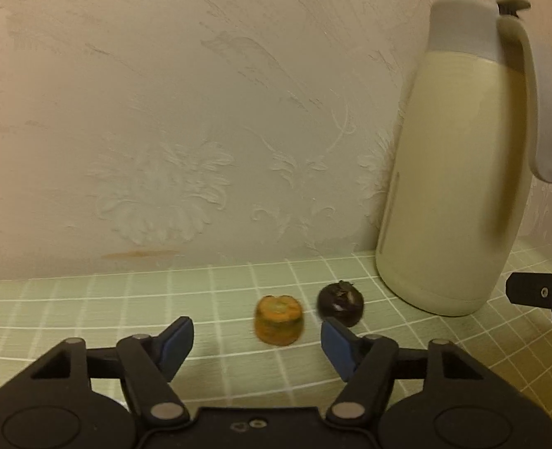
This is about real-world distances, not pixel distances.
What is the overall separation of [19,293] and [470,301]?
0.41m

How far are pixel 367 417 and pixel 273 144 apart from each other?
0.25 meters

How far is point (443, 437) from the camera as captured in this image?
0.04 metres

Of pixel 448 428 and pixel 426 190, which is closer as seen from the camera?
pixel 448 428

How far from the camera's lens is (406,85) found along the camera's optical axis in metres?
0.28

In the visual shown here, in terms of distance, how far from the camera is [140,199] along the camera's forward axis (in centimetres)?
26.1

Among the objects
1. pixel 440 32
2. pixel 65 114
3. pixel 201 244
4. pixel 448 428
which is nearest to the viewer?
pixel 448 428

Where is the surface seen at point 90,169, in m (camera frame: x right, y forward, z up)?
(-0.163, 0.236, 0.052)

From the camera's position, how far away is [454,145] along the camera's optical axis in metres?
0.19

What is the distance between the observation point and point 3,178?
0.21 m

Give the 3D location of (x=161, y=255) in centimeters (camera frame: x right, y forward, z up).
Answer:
(-11.2, 28.7, -3.0)

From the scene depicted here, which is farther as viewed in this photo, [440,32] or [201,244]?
[201,244]

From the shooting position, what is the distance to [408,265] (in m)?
0.24

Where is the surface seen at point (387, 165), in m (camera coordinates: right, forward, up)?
(0.118, 0.309, 0.064)

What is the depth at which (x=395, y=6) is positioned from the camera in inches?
9.34

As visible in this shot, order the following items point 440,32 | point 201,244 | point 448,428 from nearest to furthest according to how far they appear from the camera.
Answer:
point 448,428 → point 440,32 → point 201,244

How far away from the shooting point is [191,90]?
23.4cm

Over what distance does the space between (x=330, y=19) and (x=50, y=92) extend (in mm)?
254

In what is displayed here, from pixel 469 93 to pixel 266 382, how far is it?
236mm

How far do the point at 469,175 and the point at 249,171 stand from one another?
0.19 metres

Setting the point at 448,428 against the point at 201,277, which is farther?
the point at 201,277

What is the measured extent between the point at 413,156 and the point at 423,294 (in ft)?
0.37

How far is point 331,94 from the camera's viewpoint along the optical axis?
26.5 centimetres
